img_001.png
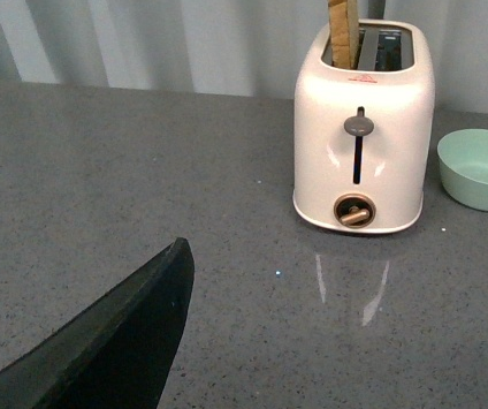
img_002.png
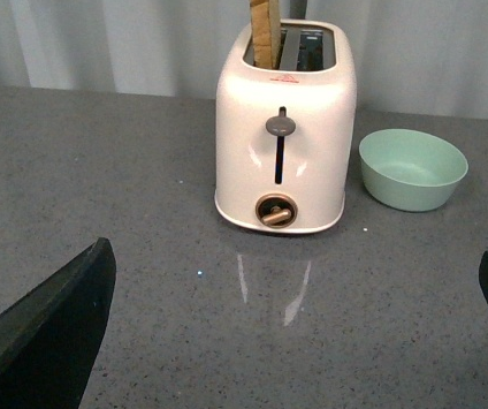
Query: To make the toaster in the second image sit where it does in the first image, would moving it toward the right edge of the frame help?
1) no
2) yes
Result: 2
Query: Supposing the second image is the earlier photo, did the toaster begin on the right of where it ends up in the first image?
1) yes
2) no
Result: 2
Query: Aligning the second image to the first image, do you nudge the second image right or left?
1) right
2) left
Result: 1
